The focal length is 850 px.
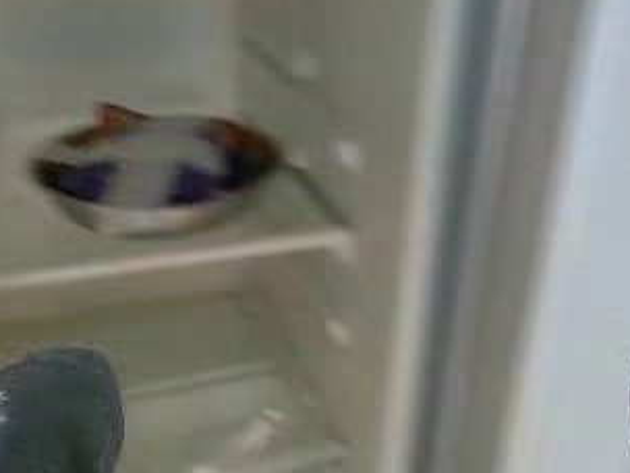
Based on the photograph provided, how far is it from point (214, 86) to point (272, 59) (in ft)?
0.393

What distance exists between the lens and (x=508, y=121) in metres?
0.389

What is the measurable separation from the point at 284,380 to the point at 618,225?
0.415 meters

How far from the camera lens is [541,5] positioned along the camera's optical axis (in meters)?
0.358

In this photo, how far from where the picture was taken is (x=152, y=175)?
538mm

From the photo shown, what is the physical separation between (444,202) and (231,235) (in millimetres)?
147

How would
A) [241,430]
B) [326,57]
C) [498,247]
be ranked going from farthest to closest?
[241,430]
[326,57]
[498,247]

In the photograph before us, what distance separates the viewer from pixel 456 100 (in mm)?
412

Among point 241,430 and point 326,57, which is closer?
point 326,57

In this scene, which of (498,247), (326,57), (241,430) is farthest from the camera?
(241,430)

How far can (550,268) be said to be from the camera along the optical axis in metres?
0.394

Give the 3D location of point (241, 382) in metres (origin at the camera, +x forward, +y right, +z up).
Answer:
(0.723, -0.064, -0.127)

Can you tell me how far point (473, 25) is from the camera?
39.1cm

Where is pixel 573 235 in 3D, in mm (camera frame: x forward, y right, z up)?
(377, 115, 0)

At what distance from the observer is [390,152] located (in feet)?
1.542

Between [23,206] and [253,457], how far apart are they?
24.2 centimetres

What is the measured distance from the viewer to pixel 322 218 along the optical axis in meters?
0.557

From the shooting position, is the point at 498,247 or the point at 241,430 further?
the point at 241,430

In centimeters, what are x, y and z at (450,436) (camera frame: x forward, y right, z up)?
(47.9, 7.9, -11.6)

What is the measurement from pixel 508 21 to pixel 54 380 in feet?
1.054

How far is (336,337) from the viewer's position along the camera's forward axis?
1.919 feet

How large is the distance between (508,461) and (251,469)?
0.228m
